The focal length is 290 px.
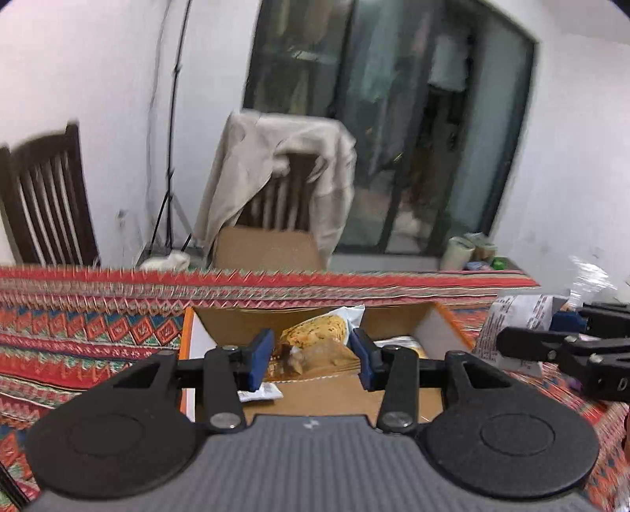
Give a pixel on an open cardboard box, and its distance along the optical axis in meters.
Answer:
(401, 315), 0.387 meters

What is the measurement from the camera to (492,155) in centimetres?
206.0

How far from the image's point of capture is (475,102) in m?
1.785

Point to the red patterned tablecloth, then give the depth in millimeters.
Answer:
[78, 327], 302 millimeters

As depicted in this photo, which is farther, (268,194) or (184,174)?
(184,174)

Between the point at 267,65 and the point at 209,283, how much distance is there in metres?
1.698

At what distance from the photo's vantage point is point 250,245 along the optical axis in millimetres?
1022

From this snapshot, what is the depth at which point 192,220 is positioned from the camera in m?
1.630

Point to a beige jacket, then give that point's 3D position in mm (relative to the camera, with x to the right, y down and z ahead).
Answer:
(275, 164), at (-138, -360, 1042)

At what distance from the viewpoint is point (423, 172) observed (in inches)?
111.17

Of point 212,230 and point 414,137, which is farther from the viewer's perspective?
point 414,137

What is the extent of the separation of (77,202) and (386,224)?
6.584ft

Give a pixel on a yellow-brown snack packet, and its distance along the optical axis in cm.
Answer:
[315,338], 14.0 cm

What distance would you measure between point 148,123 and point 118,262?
71.2 cm

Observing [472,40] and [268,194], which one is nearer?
[268,194]

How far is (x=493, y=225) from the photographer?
242.8 cm

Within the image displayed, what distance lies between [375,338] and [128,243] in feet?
4.515

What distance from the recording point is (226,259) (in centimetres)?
92.7

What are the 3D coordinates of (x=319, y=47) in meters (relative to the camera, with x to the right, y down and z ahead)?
(0.041, -1.399, 1.549)

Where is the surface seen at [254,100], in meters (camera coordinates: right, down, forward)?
(-0.358, -1.002, 1.600)

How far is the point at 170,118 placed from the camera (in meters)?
1.255
